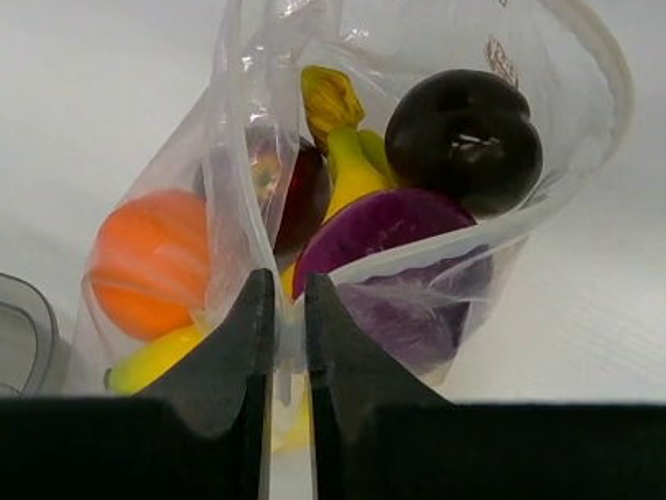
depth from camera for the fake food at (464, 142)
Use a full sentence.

In camera coordinates, the fake food at (464, 142) has a depth of 24.9 cm.

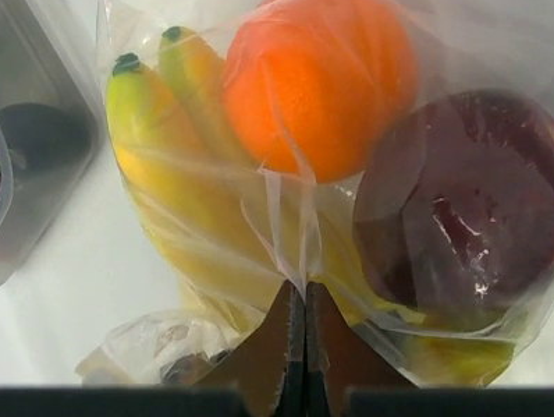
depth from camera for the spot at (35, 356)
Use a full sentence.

In camera coordinates, the spot at (35, 356) has a depth of 57.1 cm.

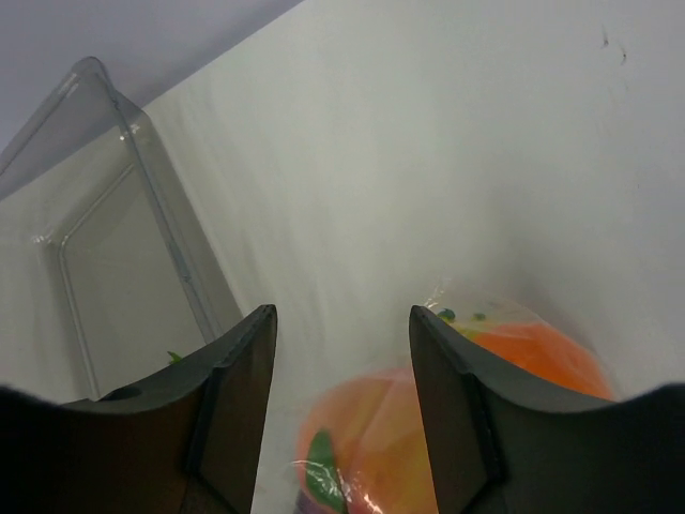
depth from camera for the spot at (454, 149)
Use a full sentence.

In camera coordinates, the spot at (454, 149) has a depth of 33.2 cm.

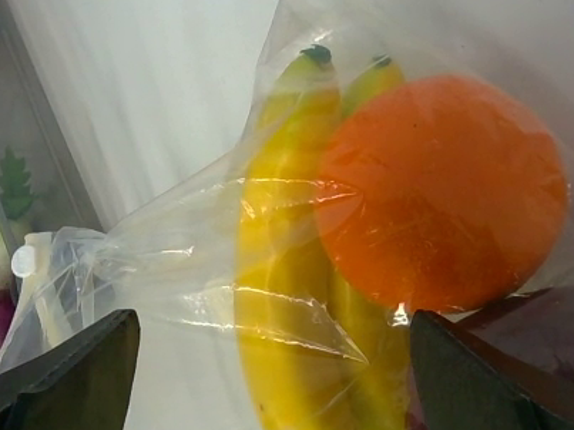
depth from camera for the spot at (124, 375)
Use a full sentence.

In camera coordinates, the spot at (124, 375) has a depth of 13.4 cm.

